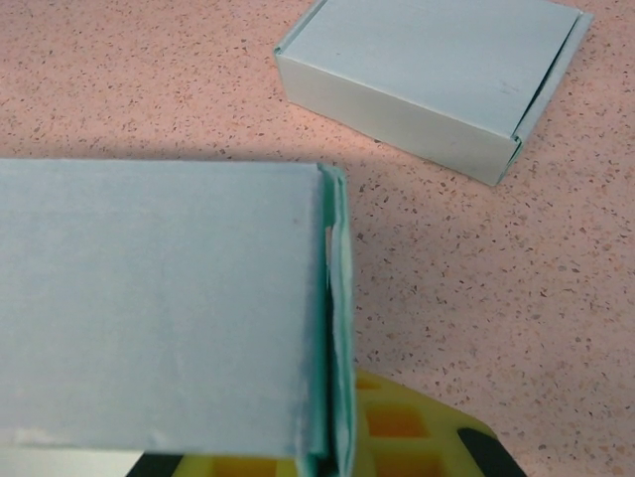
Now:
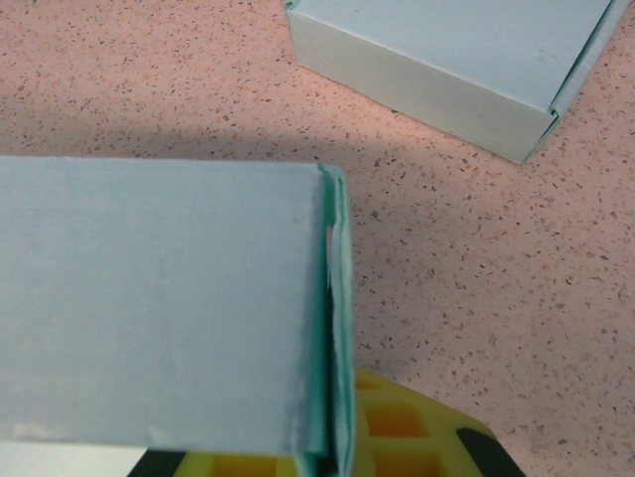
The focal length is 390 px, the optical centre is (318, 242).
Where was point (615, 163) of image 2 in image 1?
[582, 183]
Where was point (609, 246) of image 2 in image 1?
[580, 260]
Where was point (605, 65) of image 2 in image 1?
[570, 94]
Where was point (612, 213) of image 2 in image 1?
[582, 228]
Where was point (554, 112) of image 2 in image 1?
[517, 139]
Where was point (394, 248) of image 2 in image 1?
[379, 267]
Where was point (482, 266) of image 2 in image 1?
[462, 282]
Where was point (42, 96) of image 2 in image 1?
[55, 137]
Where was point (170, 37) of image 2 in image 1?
[172, 80]
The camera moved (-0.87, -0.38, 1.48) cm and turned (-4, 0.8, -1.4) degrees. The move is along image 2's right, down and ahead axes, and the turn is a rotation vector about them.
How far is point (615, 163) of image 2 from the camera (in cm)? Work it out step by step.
Match in image 1: (582, 183)
Lens distortion: small
Without the rotation = (582, 183) rotated by (4, -0.8, 1.4) degrees = (579, 162)
Disparity in x = 579 - 615 = -36 px
Pixels from centre = 579 - 318 = 261 px
Depth = (focal length · move right - pixels from centre · move ahead) / disparity = (390 · (-0.87) - 261 · 1.48) / (-36) = (-339.3 - 386.28) / (-36) = -725.58 / (-36) = 20.2 cm
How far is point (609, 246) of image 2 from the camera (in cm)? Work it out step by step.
Match in image 1: (580, 260)
Lens distortion: small
Without the rotation = (580, 260) rotated by (4, -0.8, 1.4) degrees = (572, 239)
Disparity in x = 572 - 609 = -37 px
Pixels from centre = 572 - 318 = 254 px
Depth = (focal length · move right - pixels from centre · move ahead) / disparity = (390 · (-0.87) - 254 · 1.48) / (-37) = (-339.3 - 375.92) / (-37) = -715.22 / (-37) = 19.3 cm
